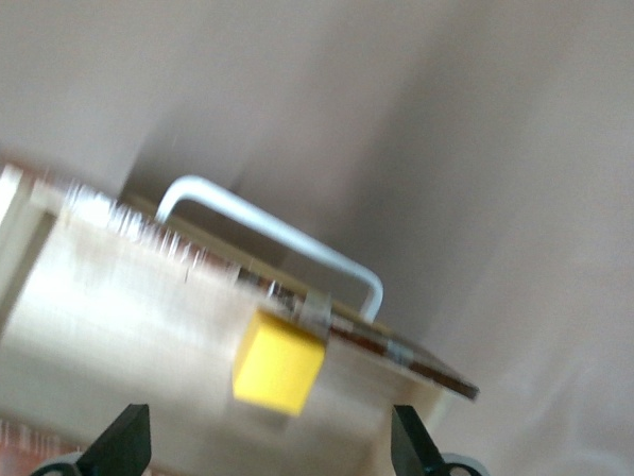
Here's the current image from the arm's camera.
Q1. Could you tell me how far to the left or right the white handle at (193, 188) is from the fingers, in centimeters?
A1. 6.3 cm to the left

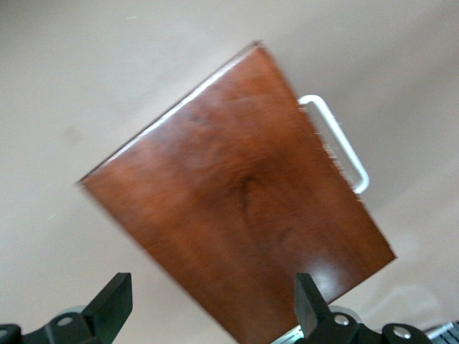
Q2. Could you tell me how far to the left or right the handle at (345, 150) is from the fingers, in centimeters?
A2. 17.3 cm to the right

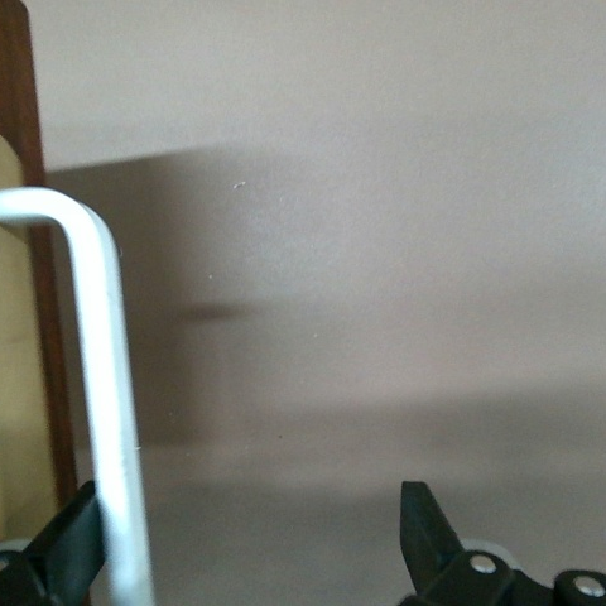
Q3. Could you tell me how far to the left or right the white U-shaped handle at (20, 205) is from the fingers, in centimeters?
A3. 6.6 cm to the left

